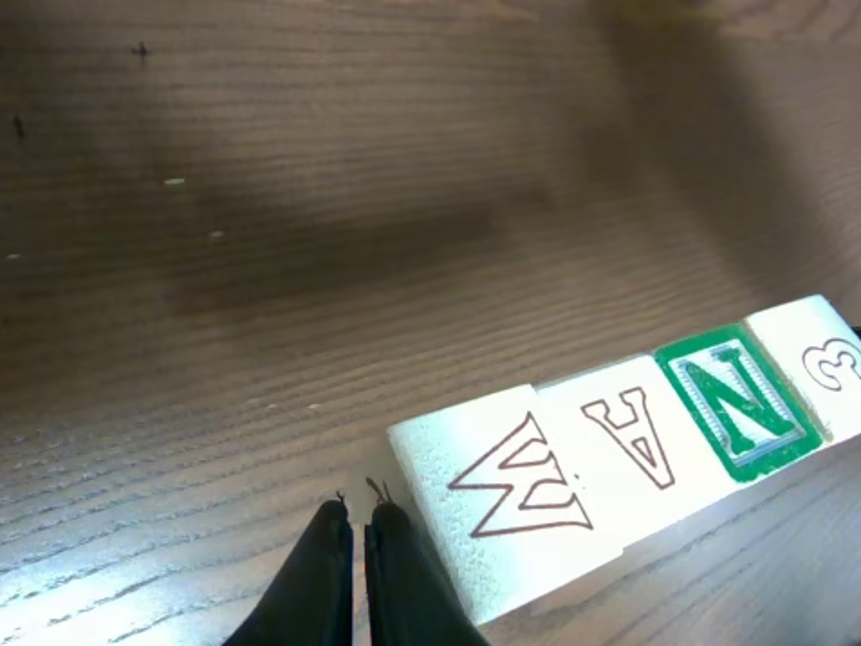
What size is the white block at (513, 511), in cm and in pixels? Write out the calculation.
Physical span ≈ 2.9 cm
Edge pixels: (464, 402), (548, 590)
Span in pixels = sqrt((548 - 464)^2 + (590 - 402)^2) = 206 px
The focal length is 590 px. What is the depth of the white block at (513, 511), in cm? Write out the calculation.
Distance = focal length * physical span / span in pixels = 590 * 2.9 / 206 = 8.3 cm
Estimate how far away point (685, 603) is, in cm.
27.6
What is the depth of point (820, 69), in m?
0.374
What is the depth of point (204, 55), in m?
0.164
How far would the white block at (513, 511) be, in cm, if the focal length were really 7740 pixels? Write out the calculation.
Distance = focal length * physical span / span in pixels = 7740 * 2.9 / 206 = 109.0 cm
